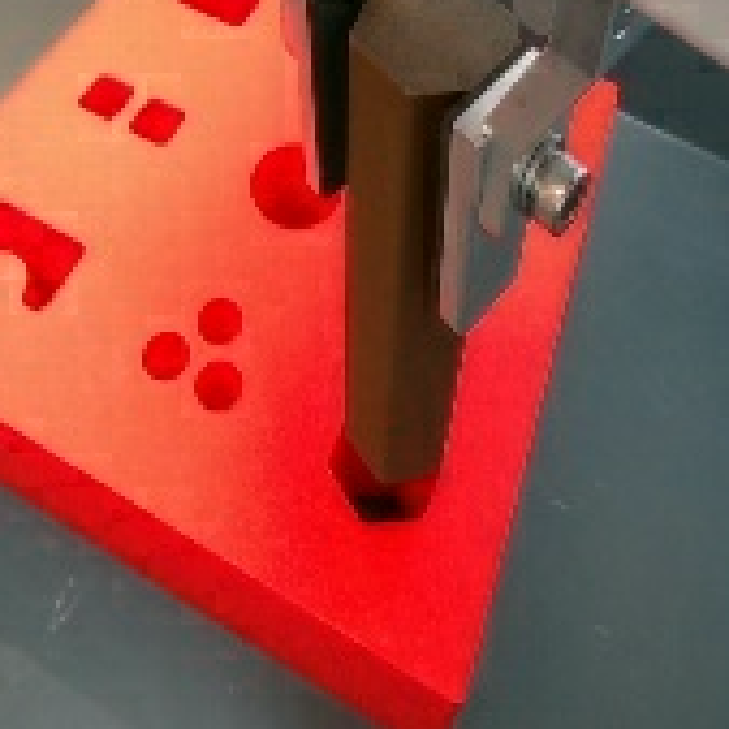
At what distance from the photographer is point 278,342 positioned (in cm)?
22.9

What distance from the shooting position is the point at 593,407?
0.946 ft

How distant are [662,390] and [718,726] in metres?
0.107

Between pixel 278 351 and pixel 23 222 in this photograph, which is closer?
pixel 278 351

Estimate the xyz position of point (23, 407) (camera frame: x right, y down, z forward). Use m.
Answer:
(-0.106, 0.010, 0.211)

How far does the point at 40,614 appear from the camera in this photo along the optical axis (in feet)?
0.762

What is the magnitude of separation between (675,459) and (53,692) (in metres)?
0.244

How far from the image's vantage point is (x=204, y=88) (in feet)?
0.930

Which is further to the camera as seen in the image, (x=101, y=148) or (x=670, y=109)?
(x=670, y=109)

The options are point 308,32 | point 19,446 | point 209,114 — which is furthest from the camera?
point 209,114

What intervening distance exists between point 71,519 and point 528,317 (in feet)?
0.565

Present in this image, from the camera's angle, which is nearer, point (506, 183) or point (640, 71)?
point (506, 183)

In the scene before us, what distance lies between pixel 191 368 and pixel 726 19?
0.601ft

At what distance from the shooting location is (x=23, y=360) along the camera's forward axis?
218 millimetres

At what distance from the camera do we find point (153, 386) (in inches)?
8.56

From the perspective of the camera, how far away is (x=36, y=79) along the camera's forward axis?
278 mm

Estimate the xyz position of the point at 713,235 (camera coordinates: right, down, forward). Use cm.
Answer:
(18.0, -5.0, 34.1)

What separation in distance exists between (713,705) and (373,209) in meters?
0.192

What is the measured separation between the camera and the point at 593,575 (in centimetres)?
25.4

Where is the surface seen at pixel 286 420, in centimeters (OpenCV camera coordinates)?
(-2.5, 1.3, 21.6)

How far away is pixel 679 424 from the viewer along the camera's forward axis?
0.287m

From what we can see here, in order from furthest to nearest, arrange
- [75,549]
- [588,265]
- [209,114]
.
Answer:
[588,265]
[209,114]
[75,549]

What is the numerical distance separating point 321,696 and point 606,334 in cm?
17.6
